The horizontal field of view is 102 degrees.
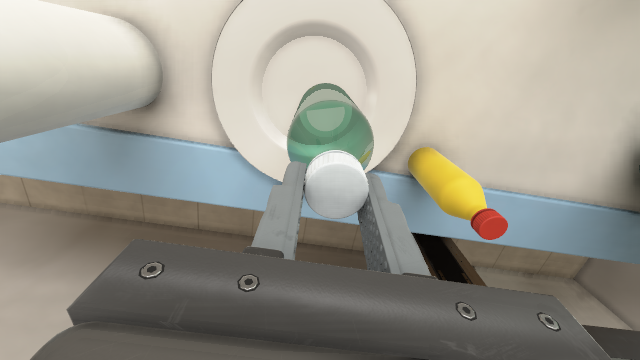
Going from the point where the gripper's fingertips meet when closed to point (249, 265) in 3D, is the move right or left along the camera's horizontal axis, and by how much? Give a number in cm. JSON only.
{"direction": "left", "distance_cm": 2.4}

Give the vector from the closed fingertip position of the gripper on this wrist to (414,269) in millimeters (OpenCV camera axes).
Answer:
(25, 29, -66)

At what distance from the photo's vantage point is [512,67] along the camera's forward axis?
311 mm

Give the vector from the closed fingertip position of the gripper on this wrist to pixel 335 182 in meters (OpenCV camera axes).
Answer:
(0.000, 0.000, -0.028)

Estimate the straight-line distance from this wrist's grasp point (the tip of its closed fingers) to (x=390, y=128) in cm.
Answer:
20.1

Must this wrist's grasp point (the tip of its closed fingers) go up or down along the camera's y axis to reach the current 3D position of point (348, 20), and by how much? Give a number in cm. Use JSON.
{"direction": "up", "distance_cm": 17.2}

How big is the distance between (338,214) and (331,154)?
31 millimetres

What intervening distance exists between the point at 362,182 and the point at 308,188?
26mm

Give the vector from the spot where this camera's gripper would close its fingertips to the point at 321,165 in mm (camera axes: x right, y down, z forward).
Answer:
(-6, -8, -31)

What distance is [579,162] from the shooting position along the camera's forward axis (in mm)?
362

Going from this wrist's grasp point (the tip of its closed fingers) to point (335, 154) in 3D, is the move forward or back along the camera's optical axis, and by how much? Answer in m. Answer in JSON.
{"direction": "back", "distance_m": 0.023}

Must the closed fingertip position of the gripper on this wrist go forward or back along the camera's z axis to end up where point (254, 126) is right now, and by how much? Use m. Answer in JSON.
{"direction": "forward", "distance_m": 0.171}

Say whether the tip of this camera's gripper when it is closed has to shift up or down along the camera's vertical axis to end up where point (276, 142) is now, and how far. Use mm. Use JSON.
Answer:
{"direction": "up", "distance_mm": 50}

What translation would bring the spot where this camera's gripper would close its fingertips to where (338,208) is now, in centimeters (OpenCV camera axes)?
(0.2, 1.3, -2.2)

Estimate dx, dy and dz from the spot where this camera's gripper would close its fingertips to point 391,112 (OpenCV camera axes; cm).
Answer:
(8.0, -8.4, 16.3)

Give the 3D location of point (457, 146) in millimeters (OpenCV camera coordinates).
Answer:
(187, -46, 351)

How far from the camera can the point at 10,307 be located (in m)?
0.926

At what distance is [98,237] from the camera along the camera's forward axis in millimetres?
1297

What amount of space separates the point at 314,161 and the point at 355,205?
0.101ft

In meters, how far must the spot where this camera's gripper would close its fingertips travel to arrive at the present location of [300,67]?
0.205
